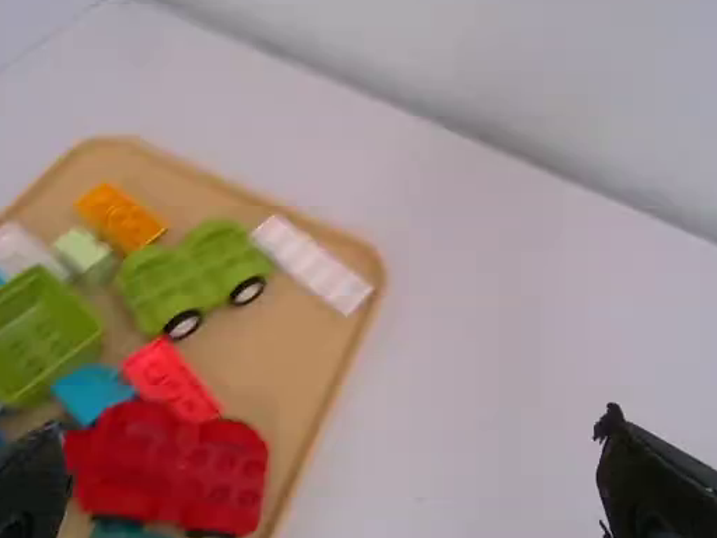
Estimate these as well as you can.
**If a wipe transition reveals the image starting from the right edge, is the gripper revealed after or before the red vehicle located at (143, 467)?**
Before

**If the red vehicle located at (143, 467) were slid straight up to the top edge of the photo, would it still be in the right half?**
No

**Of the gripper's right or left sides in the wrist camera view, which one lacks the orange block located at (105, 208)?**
Right

